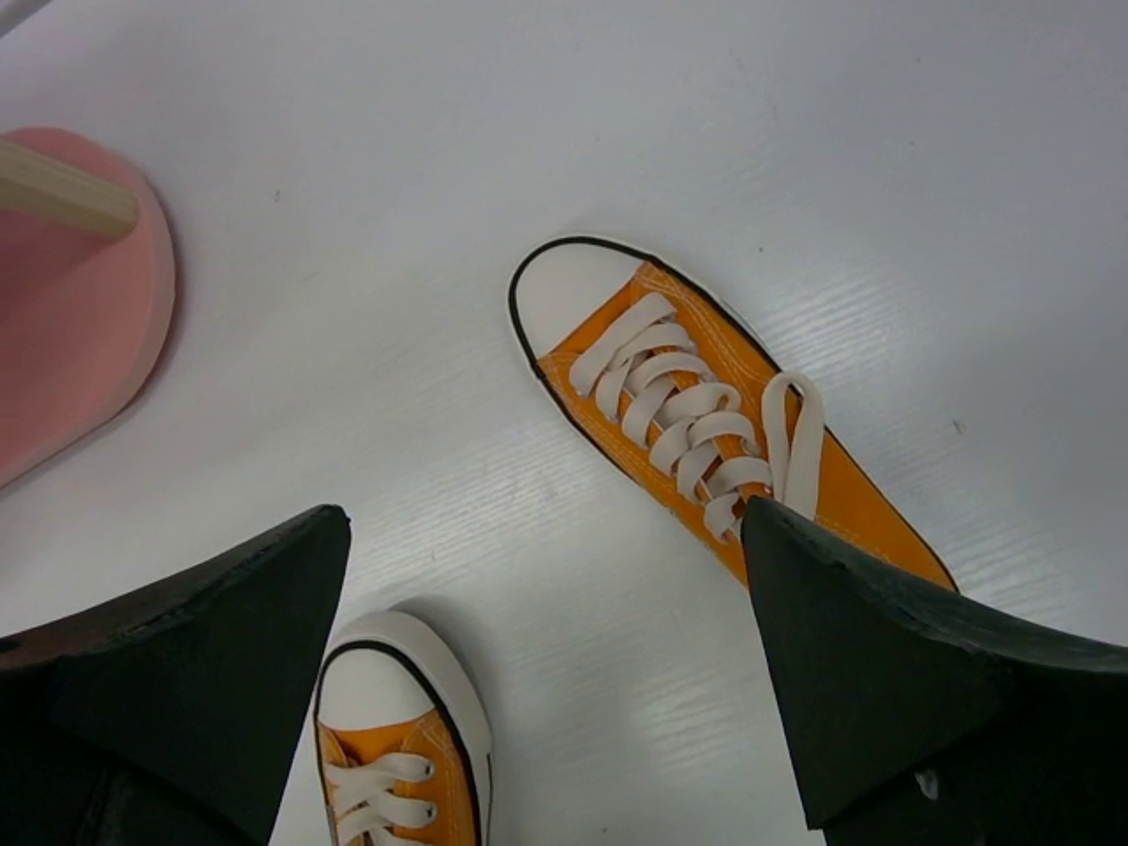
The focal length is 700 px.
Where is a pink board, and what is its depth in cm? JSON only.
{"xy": [83, 298], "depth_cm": 37.8}
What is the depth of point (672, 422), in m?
0.270
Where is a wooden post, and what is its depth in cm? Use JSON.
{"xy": [41, 185], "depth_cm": 31.9}
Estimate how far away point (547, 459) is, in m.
0.342
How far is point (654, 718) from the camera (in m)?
0.326
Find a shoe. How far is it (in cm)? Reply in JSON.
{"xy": [653, 369], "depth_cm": 27.5}
